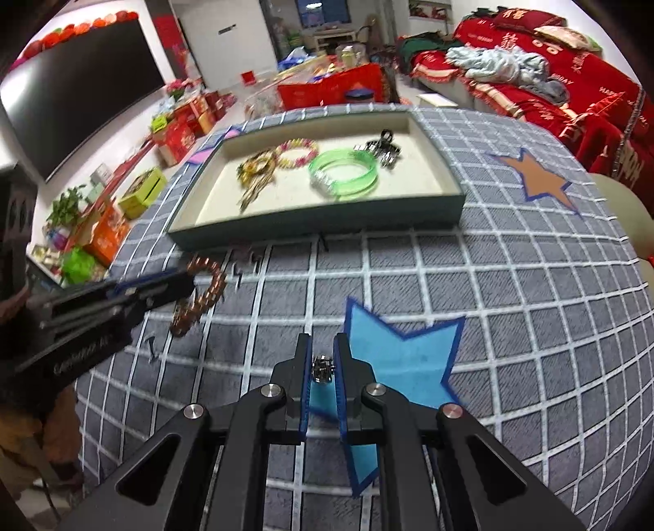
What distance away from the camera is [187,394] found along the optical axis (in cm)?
16.2

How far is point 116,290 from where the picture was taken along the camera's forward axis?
0.125 m

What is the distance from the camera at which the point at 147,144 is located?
155.6 centimetres

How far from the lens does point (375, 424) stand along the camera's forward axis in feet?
0.221

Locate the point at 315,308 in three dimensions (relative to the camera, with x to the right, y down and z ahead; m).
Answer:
(-0.004, 0.021, 0.185)

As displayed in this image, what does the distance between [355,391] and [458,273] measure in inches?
5.66

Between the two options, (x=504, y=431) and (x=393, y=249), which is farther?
(x=393, y=249)

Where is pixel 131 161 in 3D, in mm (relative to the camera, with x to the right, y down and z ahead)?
(-1514, -948, 1429)

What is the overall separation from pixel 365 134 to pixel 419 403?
340mm

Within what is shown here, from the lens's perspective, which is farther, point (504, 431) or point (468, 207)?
point (468, 207)

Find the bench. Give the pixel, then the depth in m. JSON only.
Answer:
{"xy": [511, 286], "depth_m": 0.161}

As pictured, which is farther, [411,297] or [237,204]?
[237,204]

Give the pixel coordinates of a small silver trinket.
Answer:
(323, 369)

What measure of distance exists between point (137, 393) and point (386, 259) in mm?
253

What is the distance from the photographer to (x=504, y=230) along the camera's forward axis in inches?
7.48

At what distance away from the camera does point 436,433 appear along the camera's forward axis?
6.2 cm

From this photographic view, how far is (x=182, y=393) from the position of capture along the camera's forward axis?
0.163m

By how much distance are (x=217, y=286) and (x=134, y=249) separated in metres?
0.232

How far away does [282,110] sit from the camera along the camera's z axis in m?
0.717
